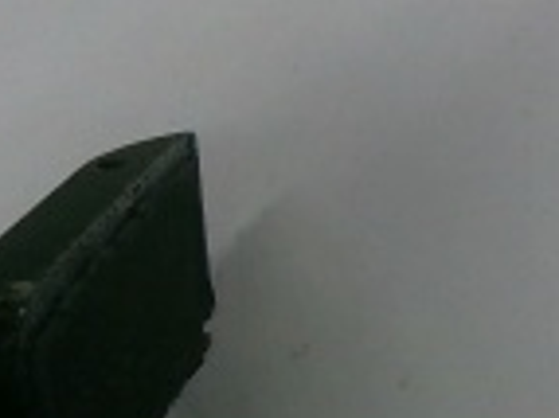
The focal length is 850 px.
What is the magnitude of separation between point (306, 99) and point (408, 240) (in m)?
0.026

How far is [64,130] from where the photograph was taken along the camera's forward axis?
0.128 meters

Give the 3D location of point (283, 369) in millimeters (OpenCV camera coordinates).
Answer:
(1, 19, 109)

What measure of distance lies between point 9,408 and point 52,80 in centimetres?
7.4

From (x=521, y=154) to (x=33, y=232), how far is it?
6.5 cm

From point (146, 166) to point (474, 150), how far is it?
4.9 cm

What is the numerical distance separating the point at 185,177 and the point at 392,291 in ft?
0.112

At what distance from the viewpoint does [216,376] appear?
0.110 meters

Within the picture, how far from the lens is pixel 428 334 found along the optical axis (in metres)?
0.106

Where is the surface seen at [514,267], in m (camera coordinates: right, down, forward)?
(0.030, 0.008, 0.107)

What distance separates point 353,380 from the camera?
0.349 feet

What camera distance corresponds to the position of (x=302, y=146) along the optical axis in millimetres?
120

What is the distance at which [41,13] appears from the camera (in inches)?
5.37

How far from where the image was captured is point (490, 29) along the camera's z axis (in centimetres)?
12.1

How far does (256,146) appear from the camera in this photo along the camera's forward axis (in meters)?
0.121

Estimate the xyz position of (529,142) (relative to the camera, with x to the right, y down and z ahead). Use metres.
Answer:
(0.034, -0.009, 0.113)

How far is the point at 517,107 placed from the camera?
0.377 feet
